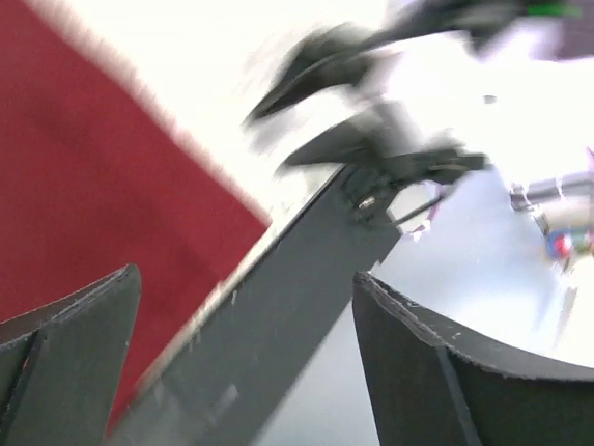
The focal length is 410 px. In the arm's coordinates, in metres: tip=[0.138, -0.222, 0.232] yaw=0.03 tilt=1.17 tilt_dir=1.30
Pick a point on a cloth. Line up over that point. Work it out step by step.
Cloth: pixel (60, 186)
Going straight down, the gripper lands at: (100, 293)
Offset right in the image: about -0.039 m
Offset up in the image: about 0.083 m
Image right, in the arm's axes = (cos(yaw), sin(yaw)) = (cos(0.03), sin(0.03)) = (1.000, 0.030)
Image up, in the arm's axes = (-sin(yaw), cos(yaw)) = (-0.030, 1.000)
Move = offset right * image right + offset up * image up = -0.039 * (1.000, 0.030) + 0.083 * (-0.030, 1.000) = (-0.041, 0.082) m
Target = tip + move = (0.138, -0.222) + (-0.041, 0.082) = (0.097, -0.140) m
Distance to move = sqrt((-0.041)^2 + 0.082^2) = 0.092 m
Lined up to begin with (within 0.02 m)? 0.092 >= 0.02, so no
